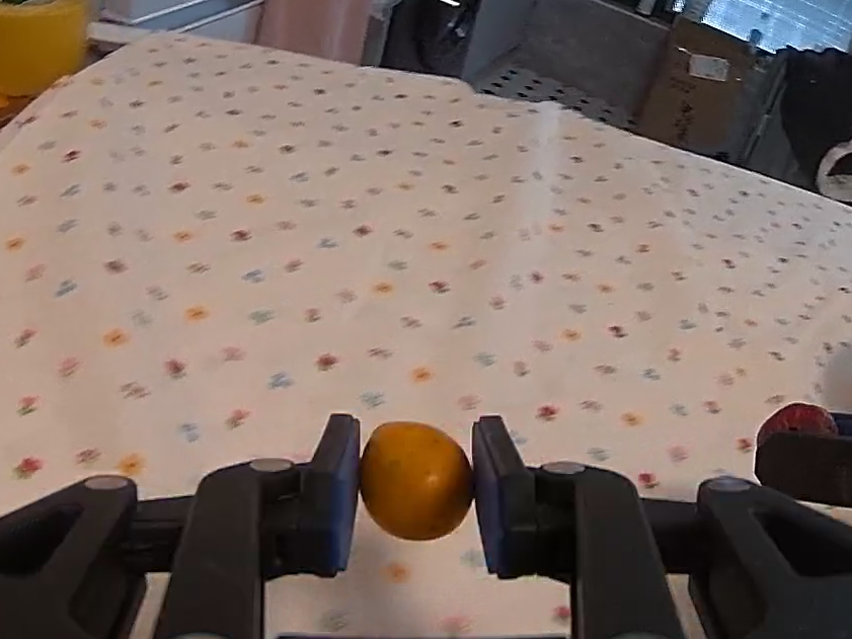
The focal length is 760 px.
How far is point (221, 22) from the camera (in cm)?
106.8
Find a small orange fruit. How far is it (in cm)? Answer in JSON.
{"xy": [413, 467], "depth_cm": 12.9}
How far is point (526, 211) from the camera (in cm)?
38.8
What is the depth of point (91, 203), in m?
0.285
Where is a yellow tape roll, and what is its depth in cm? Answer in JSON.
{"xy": [24, 28], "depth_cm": 36.5}
